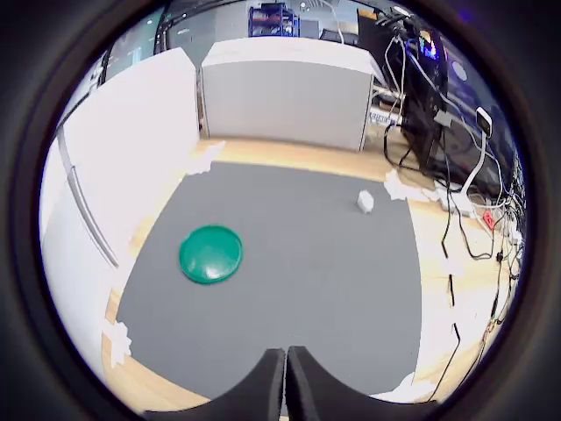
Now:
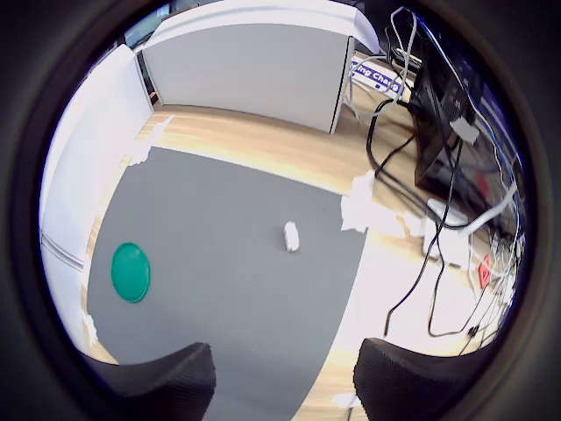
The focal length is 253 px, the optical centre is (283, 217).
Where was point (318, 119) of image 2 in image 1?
[348, 140]
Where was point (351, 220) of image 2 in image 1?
[394, 194]
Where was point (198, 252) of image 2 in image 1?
[293, 223]
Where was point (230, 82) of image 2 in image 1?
[285, 111]
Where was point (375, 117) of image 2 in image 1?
[385, 136]
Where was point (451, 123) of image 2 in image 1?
[434, 118]
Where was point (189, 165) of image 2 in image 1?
[261, 171]
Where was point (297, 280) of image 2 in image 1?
[378, 230]
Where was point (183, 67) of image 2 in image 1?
[244, 93]
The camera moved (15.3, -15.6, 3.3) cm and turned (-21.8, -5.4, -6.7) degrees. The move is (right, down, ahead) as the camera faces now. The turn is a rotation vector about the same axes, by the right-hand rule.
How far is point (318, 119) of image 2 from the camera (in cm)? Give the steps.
In image 1: (348, 140)
Lens distortion: too large to triangulate
Estimated depth ≈ 32.5 cm
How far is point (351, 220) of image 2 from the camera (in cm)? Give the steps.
In image 1: (394, 194)
Lens distortion: too large to triangulate
Estimated depth ≈ 29.6 cm
